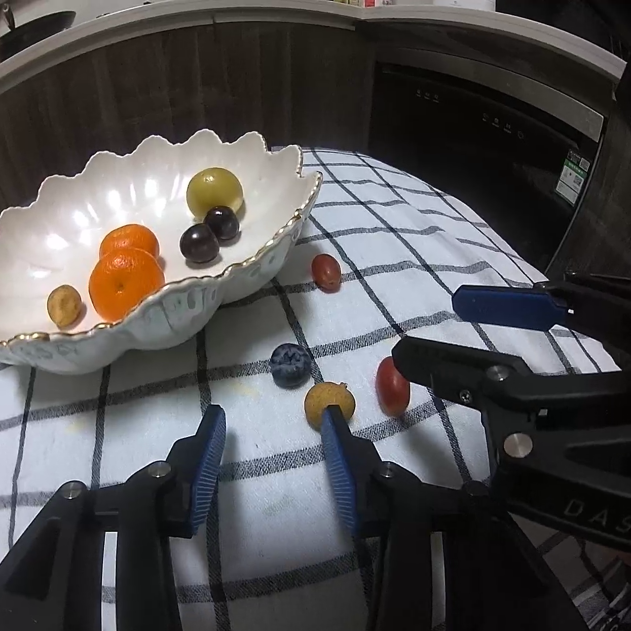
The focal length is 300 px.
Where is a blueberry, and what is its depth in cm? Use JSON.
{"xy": [289, 364], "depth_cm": 14.8}
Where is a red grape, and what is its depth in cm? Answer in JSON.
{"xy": [392, 385], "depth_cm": 13.6}
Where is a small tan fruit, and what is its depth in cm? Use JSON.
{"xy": [64, 306], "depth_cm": 16.3}
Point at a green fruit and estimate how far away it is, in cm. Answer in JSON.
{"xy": [213, 190], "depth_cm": 21.2}
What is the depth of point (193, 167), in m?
0.267
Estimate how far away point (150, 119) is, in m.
0.517
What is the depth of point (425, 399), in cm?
14.3
